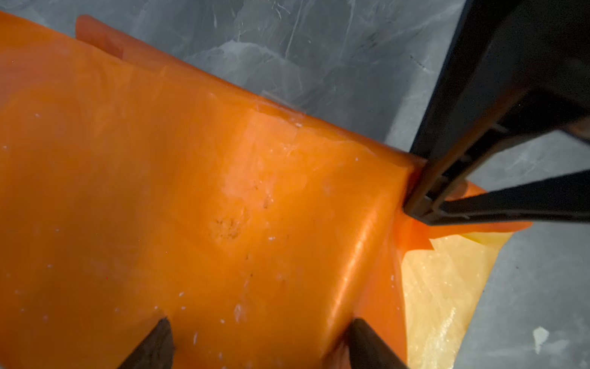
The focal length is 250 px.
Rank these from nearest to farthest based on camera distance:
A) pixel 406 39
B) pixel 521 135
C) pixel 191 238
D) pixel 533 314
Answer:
1. pixel 521 135
2. pixel 191 238
3. pixel 533 314
4. pixel 406 39

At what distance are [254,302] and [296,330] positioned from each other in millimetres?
18

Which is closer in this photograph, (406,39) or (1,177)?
(1,177)

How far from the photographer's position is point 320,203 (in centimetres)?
10.2

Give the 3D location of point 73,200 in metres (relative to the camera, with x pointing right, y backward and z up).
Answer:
(-0.102, -0.105, -0.007)

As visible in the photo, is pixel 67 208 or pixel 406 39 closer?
pixel 67 208

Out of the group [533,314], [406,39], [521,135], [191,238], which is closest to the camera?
[521,135]

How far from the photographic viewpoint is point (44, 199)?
0.105 meters

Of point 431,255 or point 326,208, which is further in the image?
point 431,255

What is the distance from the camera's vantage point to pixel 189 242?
9.9 centimetres

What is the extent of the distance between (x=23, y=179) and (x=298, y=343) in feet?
0.475

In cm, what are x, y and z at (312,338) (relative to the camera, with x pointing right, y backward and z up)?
(0.5, -8.9, -5.1)

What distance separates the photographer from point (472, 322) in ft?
0.530

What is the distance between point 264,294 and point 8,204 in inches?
5.09

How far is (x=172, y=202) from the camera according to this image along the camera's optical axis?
0.335 ft

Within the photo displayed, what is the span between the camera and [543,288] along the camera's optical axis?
0.165 m

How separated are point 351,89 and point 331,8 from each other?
2.49 inches

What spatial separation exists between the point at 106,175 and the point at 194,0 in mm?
166

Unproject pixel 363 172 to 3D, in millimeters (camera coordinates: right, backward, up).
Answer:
(26, -103, 4)

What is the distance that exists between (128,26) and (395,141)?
0.743 feet

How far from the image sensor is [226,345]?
3.53 inches

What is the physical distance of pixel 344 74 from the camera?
0.615 feet

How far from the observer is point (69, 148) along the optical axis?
10.9cm
